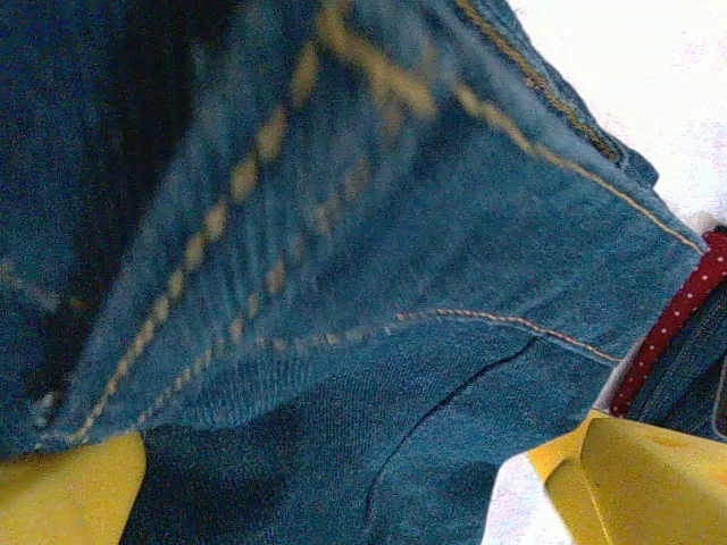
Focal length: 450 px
Does the red dotted skirt near [679, 318] lie closer than 0.19 metres to the tips of the claw? (yes/no)

no

